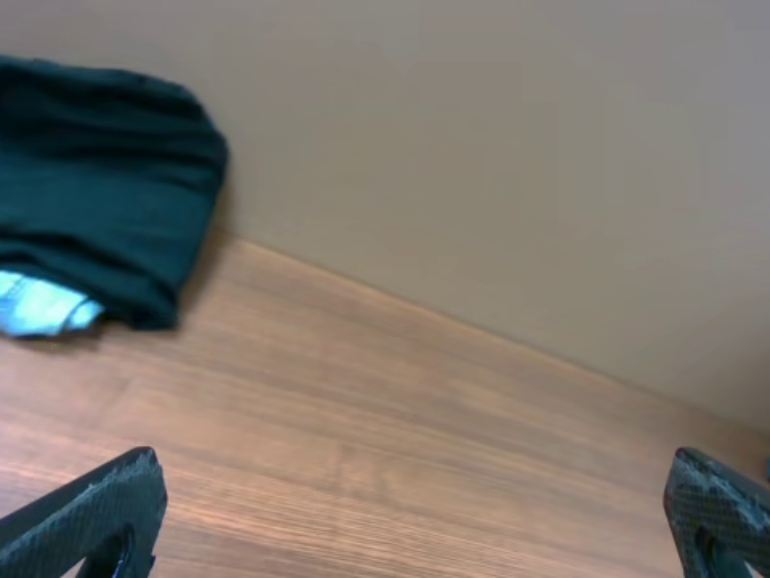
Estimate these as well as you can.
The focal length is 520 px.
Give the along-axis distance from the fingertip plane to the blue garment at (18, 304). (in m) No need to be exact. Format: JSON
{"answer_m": 0.24}
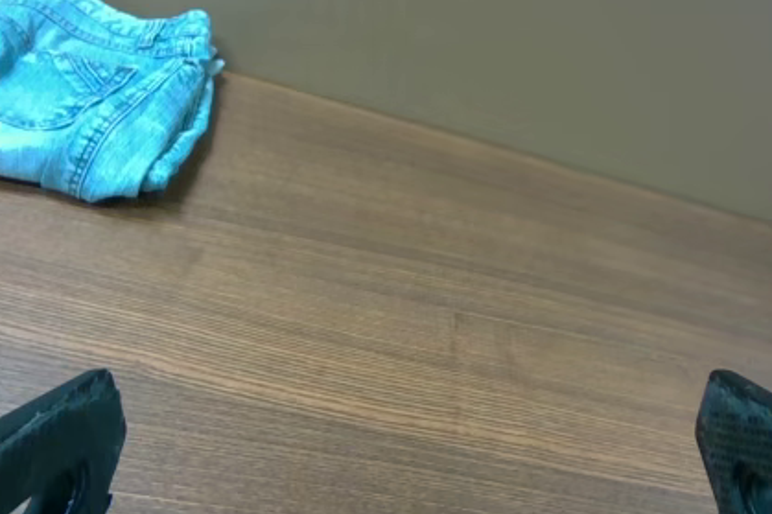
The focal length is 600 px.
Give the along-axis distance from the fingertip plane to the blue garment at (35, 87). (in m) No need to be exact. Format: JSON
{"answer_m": 0.34}
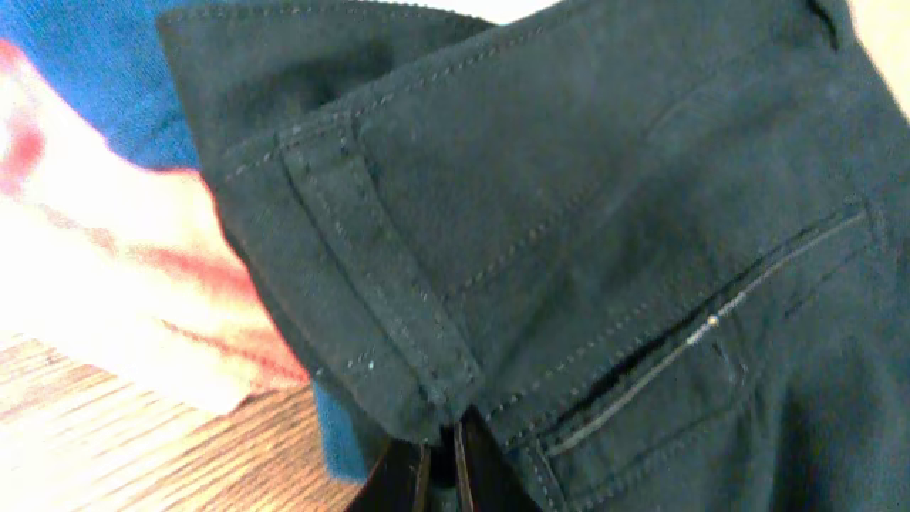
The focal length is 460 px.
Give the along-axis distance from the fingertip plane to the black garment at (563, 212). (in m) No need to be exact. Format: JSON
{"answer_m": 0.07}
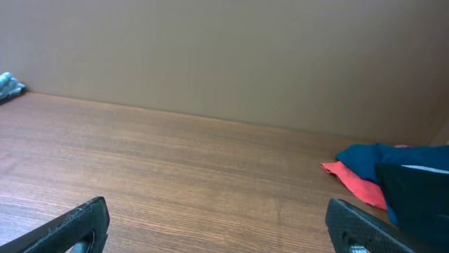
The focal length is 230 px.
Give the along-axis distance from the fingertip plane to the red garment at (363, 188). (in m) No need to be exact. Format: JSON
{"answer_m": 0.26}
